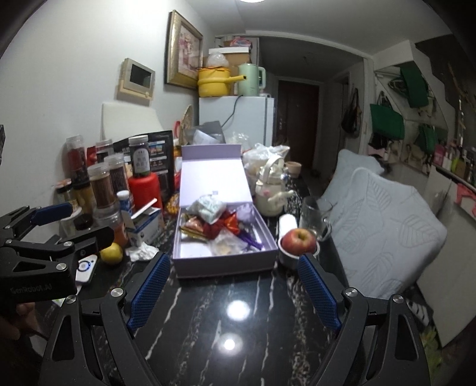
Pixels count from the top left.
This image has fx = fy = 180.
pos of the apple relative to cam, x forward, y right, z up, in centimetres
(36.2, 13.5, -8.1)
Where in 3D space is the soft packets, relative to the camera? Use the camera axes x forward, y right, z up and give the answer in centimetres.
(47.9, -6.8, -1.8)
